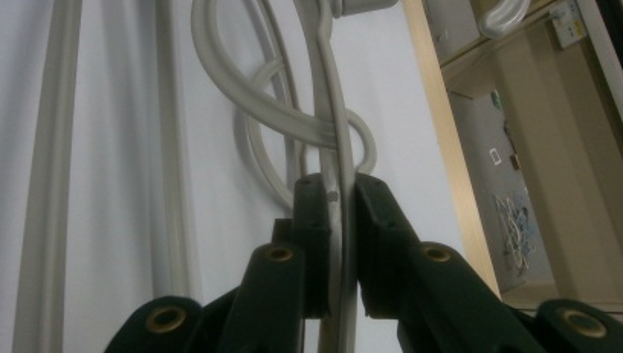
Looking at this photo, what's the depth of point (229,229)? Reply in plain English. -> Estimated at 20.2 cm.
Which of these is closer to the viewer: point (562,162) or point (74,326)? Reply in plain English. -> The nearer one is point (74,326).
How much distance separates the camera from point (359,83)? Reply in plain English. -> Somewhere near 32.6 cm.
